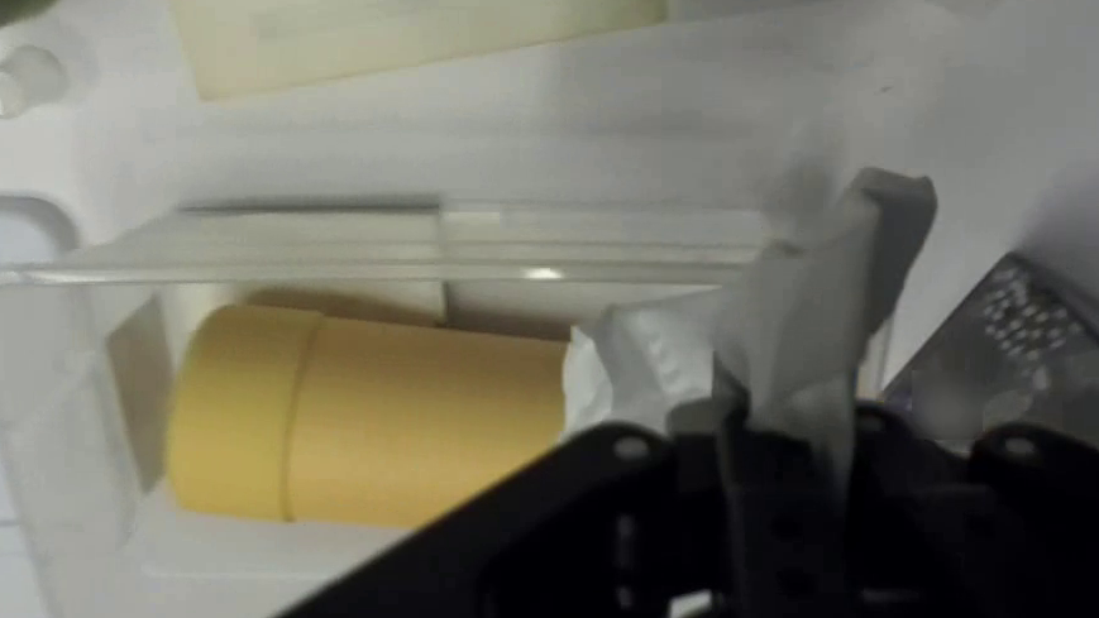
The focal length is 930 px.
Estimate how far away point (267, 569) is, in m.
0.452
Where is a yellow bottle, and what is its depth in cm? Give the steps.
Pixel: (404, 417)
Edge pixels: (354, 525), (376, 322)
Size in pixels = √((376 − 354)² + (525 − 322)²) = 204 px
True size ≈ 8.8 cm
Distance = focal length × true size ÷ size in pixels = 930 × 8.8 ÷ 204 = 40.1 cm
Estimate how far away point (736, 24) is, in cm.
39.7
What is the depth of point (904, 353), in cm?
47.8
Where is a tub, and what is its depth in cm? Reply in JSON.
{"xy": [17, 417], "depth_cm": 36.2}
